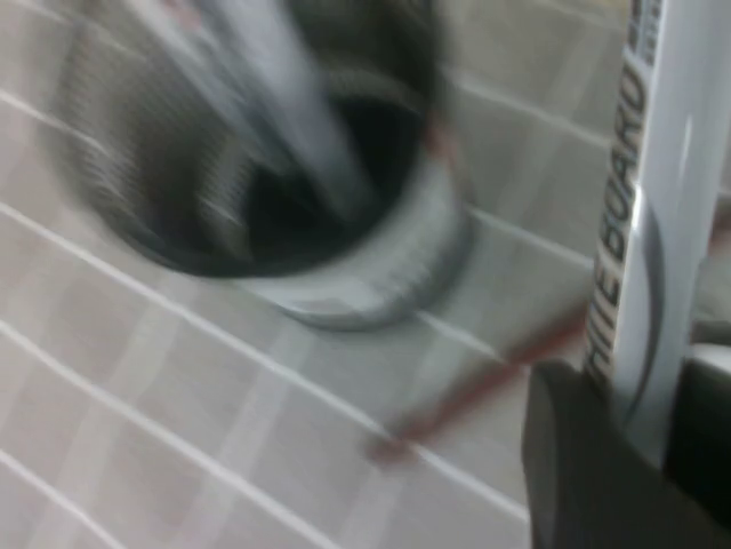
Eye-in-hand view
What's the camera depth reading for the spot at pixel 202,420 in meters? 0.247 m
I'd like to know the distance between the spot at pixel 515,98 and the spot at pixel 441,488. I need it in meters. 0.134 m
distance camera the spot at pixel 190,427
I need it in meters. 0.247 m
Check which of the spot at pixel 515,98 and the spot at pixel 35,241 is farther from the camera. the spot at pixel 35,241
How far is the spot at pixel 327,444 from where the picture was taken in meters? 0.233 m
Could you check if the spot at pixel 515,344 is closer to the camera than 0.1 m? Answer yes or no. no
